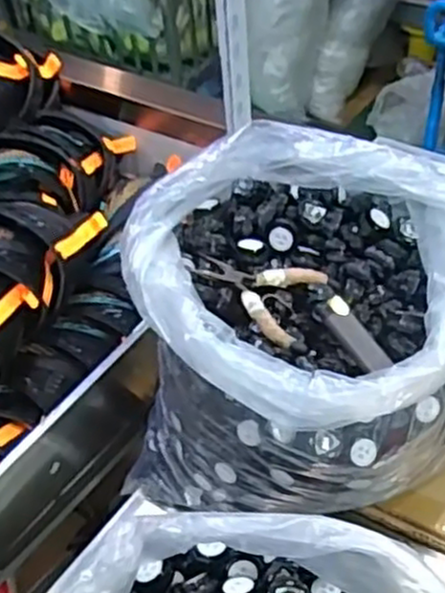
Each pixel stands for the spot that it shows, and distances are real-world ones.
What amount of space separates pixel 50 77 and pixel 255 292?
1.384ft

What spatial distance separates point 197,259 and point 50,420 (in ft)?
0.597

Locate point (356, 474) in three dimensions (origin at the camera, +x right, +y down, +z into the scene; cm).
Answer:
(9.5, 12.6, 50.3)

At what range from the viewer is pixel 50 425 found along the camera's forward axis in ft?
2.057

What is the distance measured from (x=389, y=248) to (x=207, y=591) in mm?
312

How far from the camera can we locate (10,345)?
62.2 cm

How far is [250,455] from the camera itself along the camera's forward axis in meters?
0.532

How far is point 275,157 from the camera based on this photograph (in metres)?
0.618

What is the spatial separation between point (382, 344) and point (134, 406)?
0.978 feet

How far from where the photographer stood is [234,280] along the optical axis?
592mm

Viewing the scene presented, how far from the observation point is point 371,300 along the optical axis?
0.589m

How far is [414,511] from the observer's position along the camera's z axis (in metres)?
0.626

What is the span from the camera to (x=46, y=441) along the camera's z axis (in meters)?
0.630

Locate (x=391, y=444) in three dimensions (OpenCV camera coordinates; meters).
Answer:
(0.117, 0.102, 0.492)

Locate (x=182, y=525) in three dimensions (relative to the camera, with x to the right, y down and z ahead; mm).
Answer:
(-24, 135, 424)

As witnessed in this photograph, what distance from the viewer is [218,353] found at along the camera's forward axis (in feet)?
1.616
